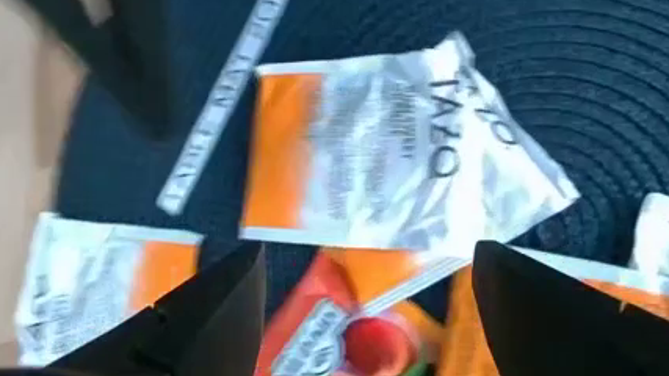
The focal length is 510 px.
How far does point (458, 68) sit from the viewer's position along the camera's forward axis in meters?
0.17

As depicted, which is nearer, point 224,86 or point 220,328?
point 220,328

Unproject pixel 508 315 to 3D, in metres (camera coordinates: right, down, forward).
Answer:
(0.031, 0.022, 0.090)

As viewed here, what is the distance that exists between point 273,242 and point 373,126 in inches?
2.25

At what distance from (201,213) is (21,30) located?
0.13 meters

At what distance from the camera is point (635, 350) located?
0.06 meters

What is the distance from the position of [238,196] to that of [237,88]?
4.2 cm

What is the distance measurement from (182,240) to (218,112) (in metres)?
0.05

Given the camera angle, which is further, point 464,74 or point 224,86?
point 224,86

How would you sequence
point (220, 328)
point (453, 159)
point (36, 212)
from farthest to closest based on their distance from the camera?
point (36, 212) > point (453, 159) > point (220, 328)

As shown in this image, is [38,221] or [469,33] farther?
[38,221]

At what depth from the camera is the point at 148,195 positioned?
0.669 ft

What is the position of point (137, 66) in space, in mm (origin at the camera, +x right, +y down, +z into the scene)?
(-52, -32, 132)

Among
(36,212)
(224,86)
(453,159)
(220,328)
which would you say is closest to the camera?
(220,328)

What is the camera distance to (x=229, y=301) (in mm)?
78

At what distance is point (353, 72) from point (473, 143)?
1.93 inches

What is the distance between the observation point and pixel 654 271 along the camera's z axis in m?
0.15

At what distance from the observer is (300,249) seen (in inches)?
7.29

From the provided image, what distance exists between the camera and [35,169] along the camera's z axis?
0.726 ft

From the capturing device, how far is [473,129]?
0.529ft

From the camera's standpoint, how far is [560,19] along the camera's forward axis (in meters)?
0.17

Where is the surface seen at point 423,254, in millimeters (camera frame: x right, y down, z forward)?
(29, 22, 167)

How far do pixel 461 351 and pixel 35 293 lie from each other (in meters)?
0.17
